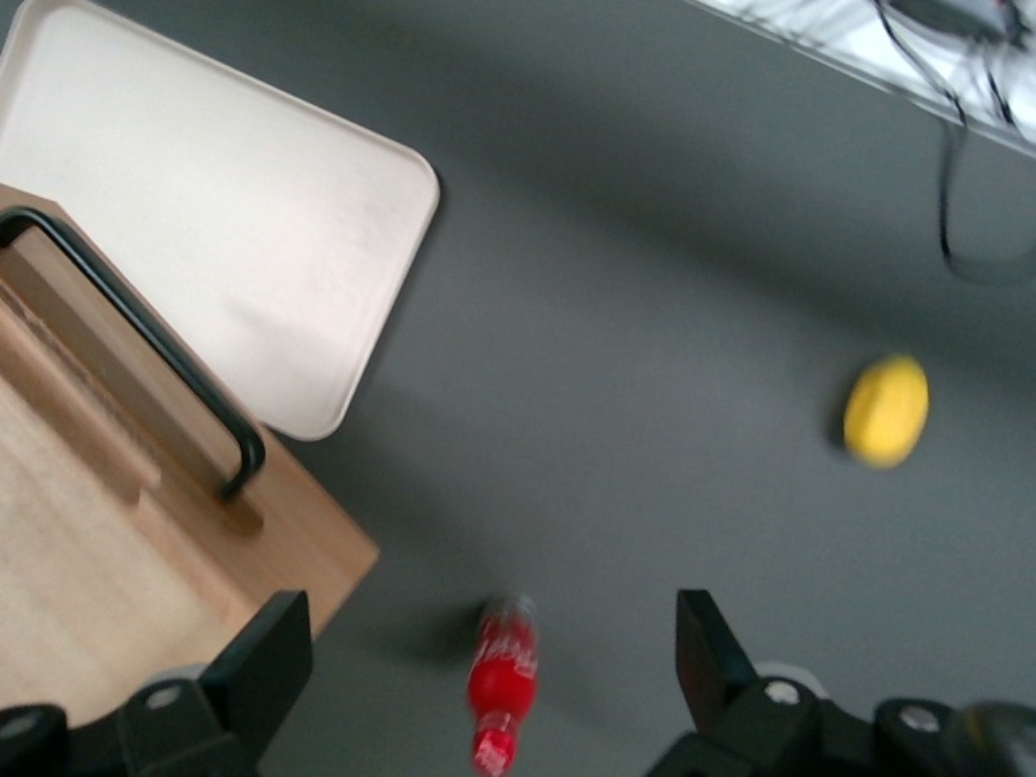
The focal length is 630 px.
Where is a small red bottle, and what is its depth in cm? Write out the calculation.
Position in the image: (499, 698)
Opposite edges: (468, 685), (536, 689)
Apparent size = sqrt((536 - 468)^2 + (689 - 685)^2) = 68 px
Actual size ≈ 5.1 cm
Distance = focal length * actual size / apparent size = 630 * 5.1 / 68 = 47.2 cm
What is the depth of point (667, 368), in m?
0.558
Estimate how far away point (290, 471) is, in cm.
30.7
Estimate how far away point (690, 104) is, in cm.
53.8
